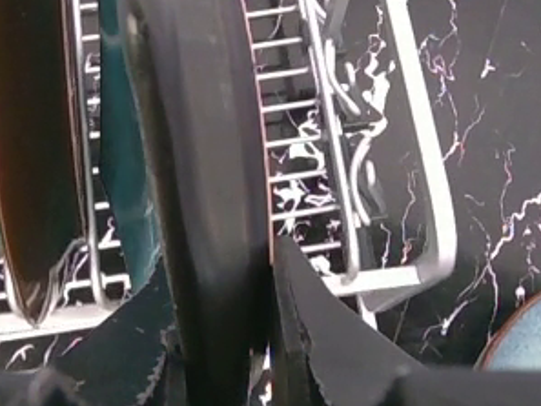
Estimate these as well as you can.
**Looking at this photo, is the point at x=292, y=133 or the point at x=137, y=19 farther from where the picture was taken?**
The point at x=292, y=133

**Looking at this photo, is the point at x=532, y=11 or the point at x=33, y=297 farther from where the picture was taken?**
The point at x=532, y=11

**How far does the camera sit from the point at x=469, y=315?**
47.6 cm

